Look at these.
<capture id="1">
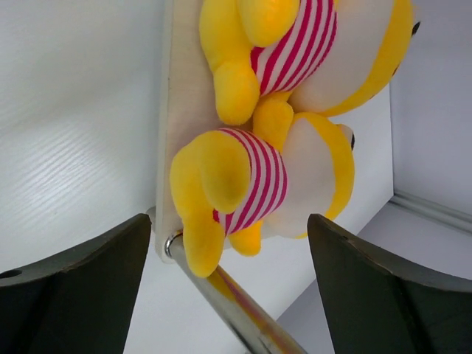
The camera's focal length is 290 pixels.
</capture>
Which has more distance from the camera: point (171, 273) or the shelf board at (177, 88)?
point (171, 273)
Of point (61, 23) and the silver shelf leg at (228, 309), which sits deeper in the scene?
point (61, 23)
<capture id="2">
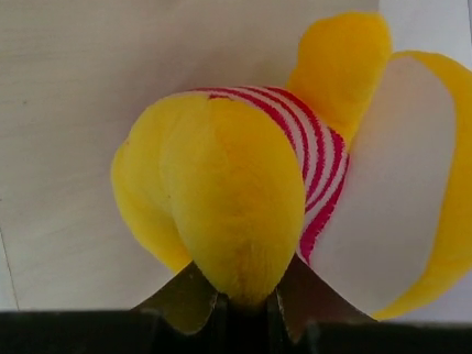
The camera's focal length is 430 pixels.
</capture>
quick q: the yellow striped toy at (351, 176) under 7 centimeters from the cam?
no
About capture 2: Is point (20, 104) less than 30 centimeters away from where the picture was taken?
yes
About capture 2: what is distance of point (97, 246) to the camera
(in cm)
17.3 centimeters
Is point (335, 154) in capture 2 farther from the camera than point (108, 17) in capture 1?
no
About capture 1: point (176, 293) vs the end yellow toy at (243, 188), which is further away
point (176, 293)
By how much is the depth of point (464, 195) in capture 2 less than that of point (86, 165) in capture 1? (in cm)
12.2 centimeters
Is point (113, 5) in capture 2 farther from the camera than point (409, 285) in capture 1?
yes
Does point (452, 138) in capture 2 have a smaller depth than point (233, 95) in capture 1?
yes
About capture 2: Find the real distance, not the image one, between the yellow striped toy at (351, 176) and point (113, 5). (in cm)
10.1 centimeters
